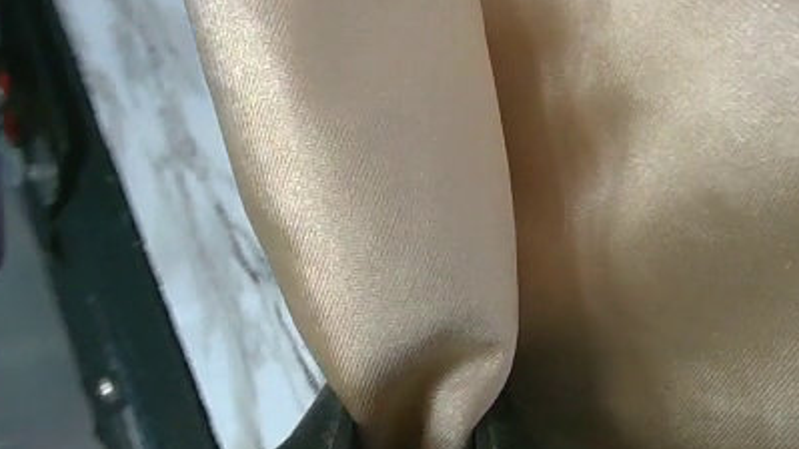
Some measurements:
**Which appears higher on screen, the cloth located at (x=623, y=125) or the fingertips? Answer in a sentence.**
In the shot, the cloth located at (x=623, y=125) appears higher than the fingertips.

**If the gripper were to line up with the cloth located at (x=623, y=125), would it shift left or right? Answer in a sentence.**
Horizontally, the cloth located at (x=623, y=125) is offset from the gripper to the right.

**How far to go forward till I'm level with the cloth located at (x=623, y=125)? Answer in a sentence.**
Counting only the direction the gripper points, the cloth located at (x=623, y=125) is ahead of the jaw tips by 0.5 in.

